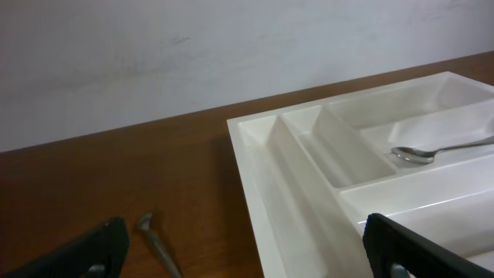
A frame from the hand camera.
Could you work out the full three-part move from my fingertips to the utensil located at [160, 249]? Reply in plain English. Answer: It's 0.101 m to the left, 0.168 m down and 0.131 m forward.
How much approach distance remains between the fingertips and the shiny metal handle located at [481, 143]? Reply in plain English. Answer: Around 0.258 m forward.
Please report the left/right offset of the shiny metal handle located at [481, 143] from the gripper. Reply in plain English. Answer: That's 0.345 m to the right.
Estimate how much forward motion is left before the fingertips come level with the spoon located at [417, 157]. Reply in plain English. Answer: Something like 0.238 m.
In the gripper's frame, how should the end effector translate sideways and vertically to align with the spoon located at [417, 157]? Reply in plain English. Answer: In the end effector's frame, pointing the fingers straight at the spoon located at [417, 157] calls for a shift of 0.243 m to the right and 0.106 m down.
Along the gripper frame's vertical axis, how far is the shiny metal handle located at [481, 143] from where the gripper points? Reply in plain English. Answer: The up/down offset of the shiny metal handle located at [481, 143] from the tool axis, in the end effector's frame, is 0.094 m down.
